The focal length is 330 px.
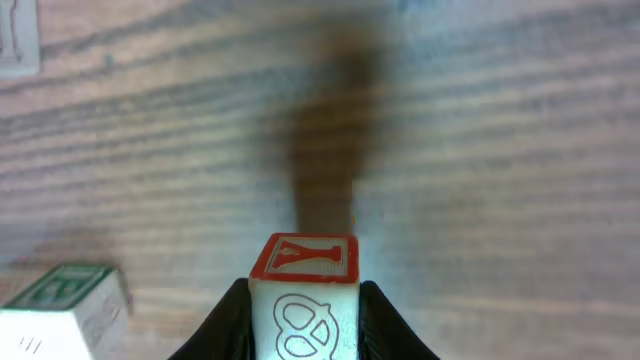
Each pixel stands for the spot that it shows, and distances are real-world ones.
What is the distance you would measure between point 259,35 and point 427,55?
2.16 inches

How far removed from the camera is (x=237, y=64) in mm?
110

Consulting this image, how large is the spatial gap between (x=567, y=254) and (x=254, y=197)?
125 mm

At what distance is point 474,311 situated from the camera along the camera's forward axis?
0.461ft

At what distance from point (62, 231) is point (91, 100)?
6.4cm

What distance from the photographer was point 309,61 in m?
0.107

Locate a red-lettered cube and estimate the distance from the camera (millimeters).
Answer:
(302, 291), 82 millimeters

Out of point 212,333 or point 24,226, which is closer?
point 212,333

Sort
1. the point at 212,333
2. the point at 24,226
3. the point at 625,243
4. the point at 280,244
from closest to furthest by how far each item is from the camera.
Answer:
the point at 212,333
the point at 280,244
the point at 625,243
the point at 24,226

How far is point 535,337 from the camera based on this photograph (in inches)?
5.63

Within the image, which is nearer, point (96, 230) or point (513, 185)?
point (513, 185)

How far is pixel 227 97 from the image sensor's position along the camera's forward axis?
11.4 centimetres

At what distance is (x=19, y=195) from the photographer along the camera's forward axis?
13.7 cm

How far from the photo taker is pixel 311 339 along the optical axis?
8.4cm

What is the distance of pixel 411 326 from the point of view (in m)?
0.146

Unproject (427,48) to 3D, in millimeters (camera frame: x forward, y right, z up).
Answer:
(103, 35, 42)

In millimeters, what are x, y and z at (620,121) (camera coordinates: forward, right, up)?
(106, 100, 19)

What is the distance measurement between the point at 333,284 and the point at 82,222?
0.121 metres
